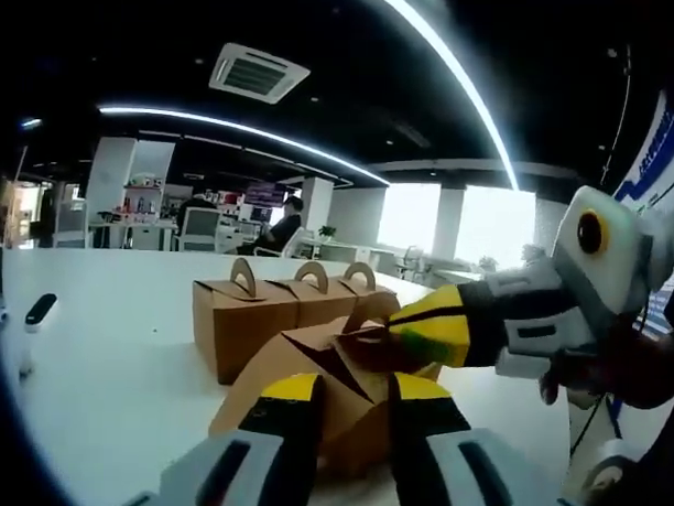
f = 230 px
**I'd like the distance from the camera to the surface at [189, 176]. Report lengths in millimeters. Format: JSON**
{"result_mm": 4714}

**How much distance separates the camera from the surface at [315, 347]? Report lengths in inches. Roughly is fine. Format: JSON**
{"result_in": 5}

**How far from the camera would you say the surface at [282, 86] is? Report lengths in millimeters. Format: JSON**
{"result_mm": 1988}

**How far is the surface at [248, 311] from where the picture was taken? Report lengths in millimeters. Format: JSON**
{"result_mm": 202}

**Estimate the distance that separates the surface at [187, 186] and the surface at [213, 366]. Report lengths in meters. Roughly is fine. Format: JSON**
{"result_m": 5.94}

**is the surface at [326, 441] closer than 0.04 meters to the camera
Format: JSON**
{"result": false}

